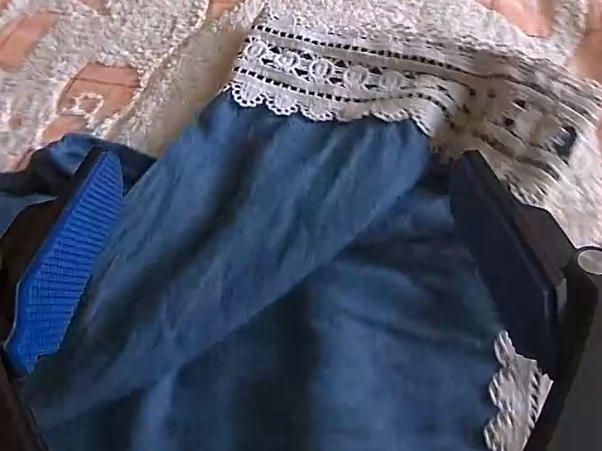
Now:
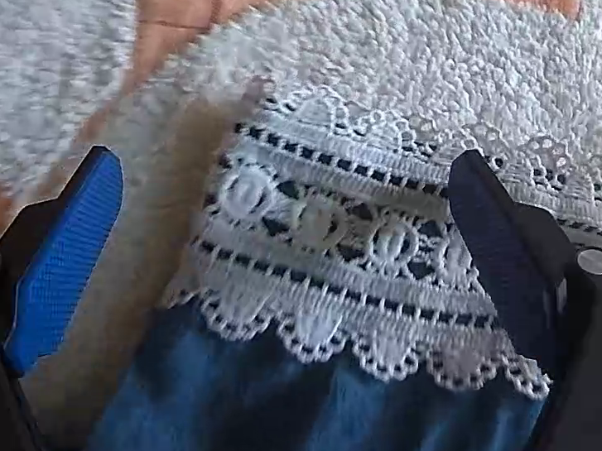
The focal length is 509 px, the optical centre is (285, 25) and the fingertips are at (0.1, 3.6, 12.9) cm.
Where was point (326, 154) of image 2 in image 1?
[291, 34]
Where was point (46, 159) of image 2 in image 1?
[162, 56]
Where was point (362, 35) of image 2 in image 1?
[318, 1]
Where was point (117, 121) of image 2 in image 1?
[199, 38]
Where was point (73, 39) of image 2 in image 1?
[177, 10]
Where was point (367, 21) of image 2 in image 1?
out of view
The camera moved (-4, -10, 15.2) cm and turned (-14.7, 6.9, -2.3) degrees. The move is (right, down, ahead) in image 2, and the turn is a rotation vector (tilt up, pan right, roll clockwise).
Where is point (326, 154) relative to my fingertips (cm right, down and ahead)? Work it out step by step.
Same point in image 1: (291, 34)
Lens distortion: small
With the camera's turn undone = (291, 34) rotated by (14.7, -6.9, 2.3) degrees = (231, -100)
Shift in y = -100 - 154 = -254 px
Pixels from centre = -100 - 25 = -125 px
Depth = (focal length · move down - pixels from centre · move ahead) / shift = (509 · (-10) - (-125) · 15.2) / (-254) = (-5090 - (-1900)) / (-254) = -3190 / (-254) = 12.6 cm
Right of the camera = (x - centre x) · depth / focal length = (326 - 285) · 12.6 / 509 = 1.0 cm
Down from the camera = (y - centre y) · depth / focal length = (154 - 25) · 12.6 / 509 = 3.2 cm
Offset = (right, down, depth) - fingertips = (1.0, 3.2, 12.6) - (0.1, 3.6, 12.9) = (0.9, -0.4, -0.3) cm
Would closing now pinch that exact spot? yes
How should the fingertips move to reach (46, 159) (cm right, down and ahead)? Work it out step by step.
Same point in image 1: (162, 56)
Lens distortion: large, but it mostly cancels out here
With the camera's turn undone = (162, 56) rotated by (14.7, -6.9, 2.3) degrees = (93, -84)
Shift in y = -84 - 159 = -243 px
Pixels from centre = -84 - 25 = -109 px
Depth = (focal length · move down - pixels from centre · move ahead) / shift = (509 · (-10) - (-109) · 15.2) / (-243) = (-5090 - (-1656.8)) / (-243) = -3433.2 / (-243) = 14.1 cm
Right of the camera ≈ -7.4 cm
Down from the camera ≈ 4.1 cm
Offset = (right, down, depth) - fingertips = (-7.4, 4.1, 14.1) - (0.1, 3.6, 12.9) = (-7.5, 0.5, 1.2) cm
Would closing now pinch that exact spot? no
